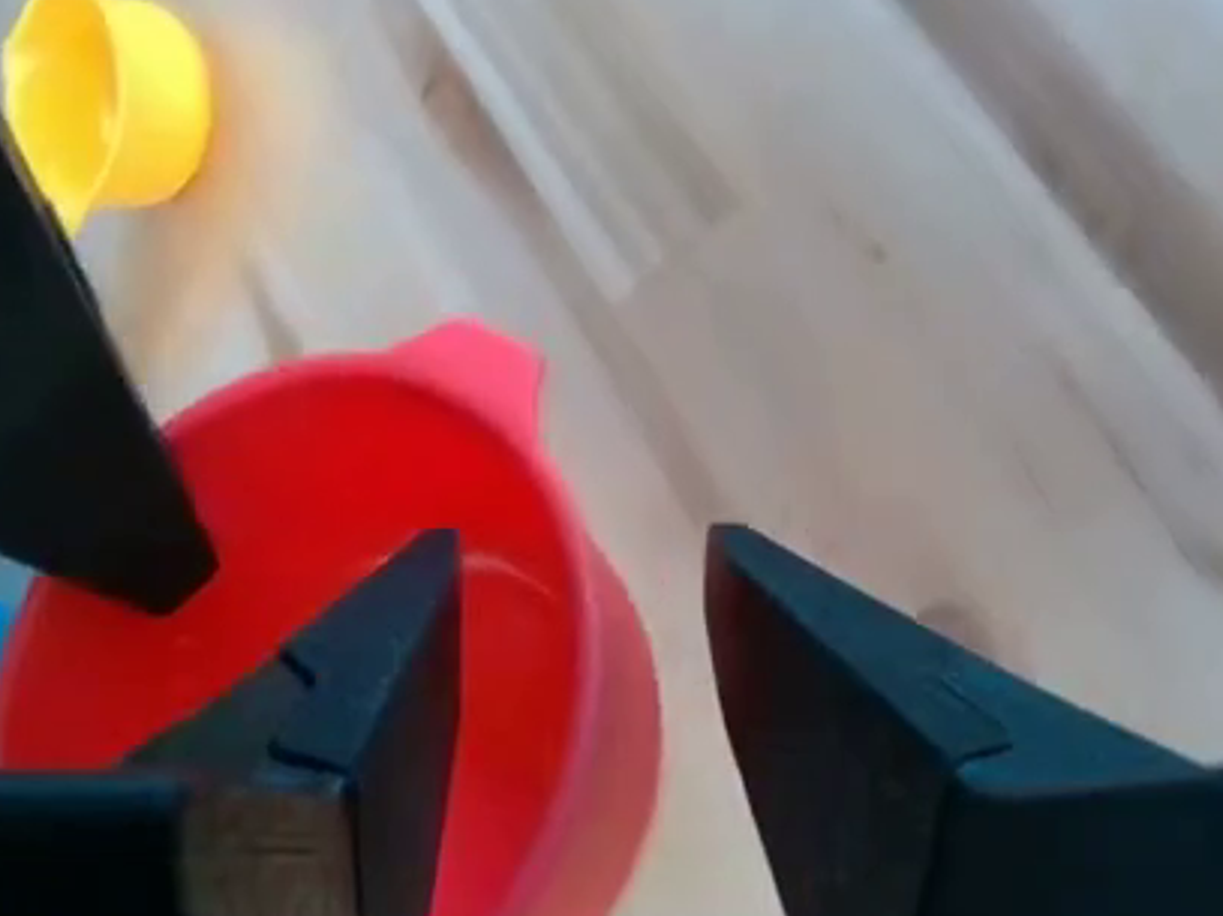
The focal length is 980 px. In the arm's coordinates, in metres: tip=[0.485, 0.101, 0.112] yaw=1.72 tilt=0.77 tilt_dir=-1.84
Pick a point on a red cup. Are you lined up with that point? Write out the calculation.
Red cup: pixel (353, 451)
Going straight down, the gripper lands at: (931, 463)
Error right in the picture ~ -0.040 m
Error up in the picture ~ 0.009 m
Picture right, in the arm's axes = (cos(yaw), sin(yaw)) = (cos(1.72), sin(1.72)) = (-0.149, 0.989)
Picture up, in the arm's axes = (-sin(yaw), cos(yaw)) = (-0.989, -0.149)
Move = error right * picture right + error up * picture up = -0.040 * (-0.149, 0.989) + 0.009 * (-0.989, -0.149) = (-0.003, -0.041) m
Goal = tip + move = (0.485, 0.101) + (-0.003, -0.041) = (0.482, 0.060) m
Distance to move = sqrt((-0.003)**2 + (-0.041)**2) = 0.041 m
Lined up (within 0.02 m)? 0.041 >= 0.02, so no
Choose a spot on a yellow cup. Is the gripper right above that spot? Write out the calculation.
Yellow cup: pixel (127, 130)
Going straight down, the gripper lands at: (931, 463)
Error right in the picture ~ -0.220 m
Error up in the picture ~ 0.087 m
Picture right, in the arm's axes = (cos(yaw), sin(yaw)) = (cos(1.72), sin(1.72)) = (-0.149, 0.989)
Picture up, in the arm's axes = (-sin(yaw), cos(yaw)) = (-0.989, -0.149)
Move = error right * picture right + error up * picture up = -0.220 * (-0.149, 0.989) + 0.087 * (-0.989, -0.149) = (-0.053, -0.231) m
Goal = tip + move = (0.485, 0.101) + (-0.053, -0.231) = (0.432, -0.130) m
Distance to move = sqrt((-0.053)**2 + (-0.231)**2) = 0.237 m
Lined up (within 0.02 m)? 0.237 >= 0.02, so no
